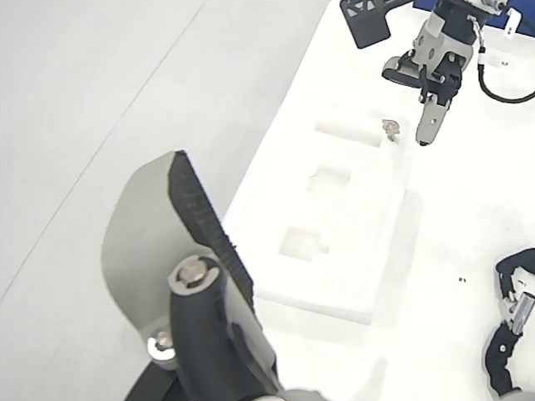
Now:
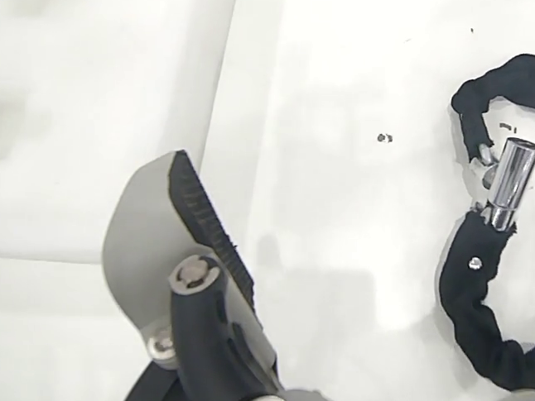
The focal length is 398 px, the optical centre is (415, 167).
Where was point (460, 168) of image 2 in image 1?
[497, 301]
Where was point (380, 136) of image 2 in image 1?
[460, 278]
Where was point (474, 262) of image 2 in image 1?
[502, 347]
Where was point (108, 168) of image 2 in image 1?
[352, 279]
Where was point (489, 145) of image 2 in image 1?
[513, 292]
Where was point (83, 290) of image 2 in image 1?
[323, 333]
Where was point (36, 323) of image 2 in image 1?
[299, 346]
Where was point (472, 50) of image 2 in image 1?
[507, 240]
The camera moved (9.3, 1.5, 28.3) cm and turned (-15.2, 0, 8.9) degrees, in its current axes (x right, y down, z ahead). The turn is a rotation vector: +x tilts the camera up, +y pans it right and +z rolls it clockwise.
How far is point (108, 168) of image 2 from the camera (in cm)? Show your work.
Same point in image 1: (352, 279)
Lens distortion: too large to triangulate
Estimated depth ≈ 19.1 cm
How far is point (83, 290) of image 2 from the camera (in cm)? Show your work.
Same point in image 1: (323, 333)
Lens distortion: too large to triangulate
Estimated depth ≈ 20.1 cm
